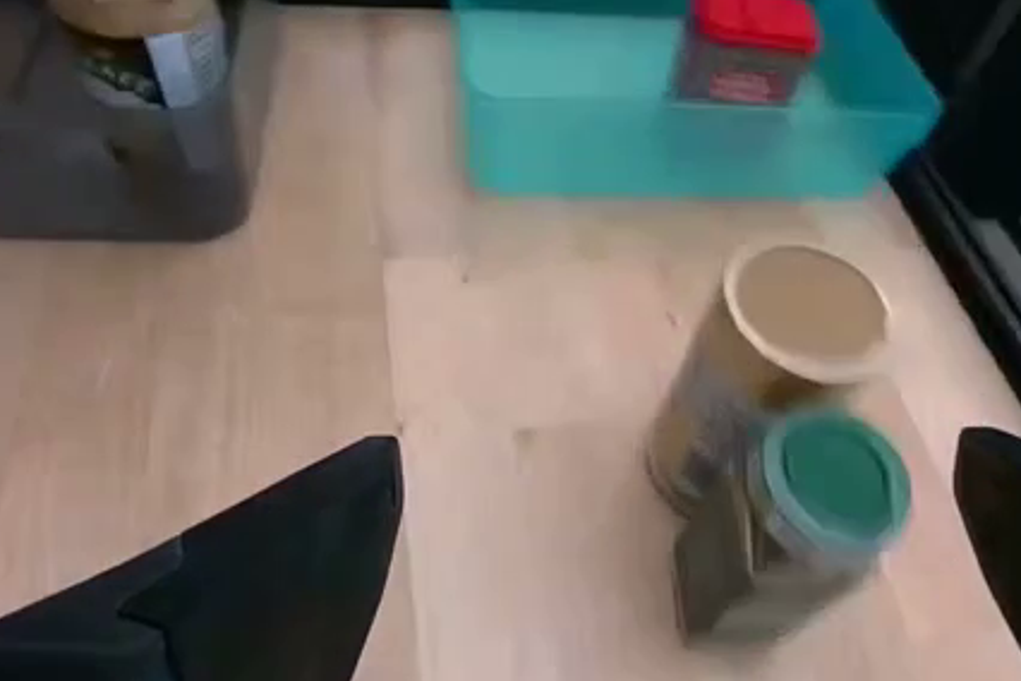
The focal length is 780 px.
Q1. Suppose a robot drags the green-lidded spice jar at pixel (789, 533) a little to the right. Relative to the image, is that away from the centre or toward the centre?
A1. away from the centre

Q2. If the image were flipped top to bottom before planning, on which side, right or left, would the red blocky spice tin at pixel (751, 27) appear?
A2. right

